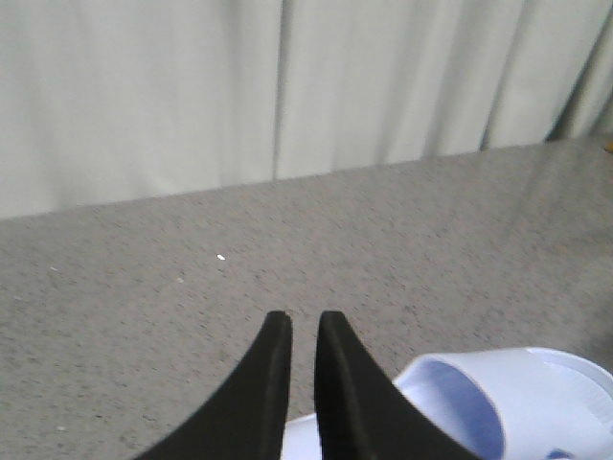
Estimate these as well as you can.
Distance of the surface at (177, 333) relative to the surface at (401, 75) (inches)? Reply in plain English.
distance from the surface at (401, 75) to the surface at (177, 333) is roughly 17.1 in
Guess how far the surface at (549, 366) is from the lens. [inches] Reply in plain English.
The distance between the lens and the surface at (549, 366) is 13.7 in.
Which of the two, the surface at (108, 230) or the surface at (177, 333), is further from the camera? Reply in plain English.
In this photo, of the surface at (108, 230) and the surface at (177, 333), the more distant one is the surface at (108, 230).
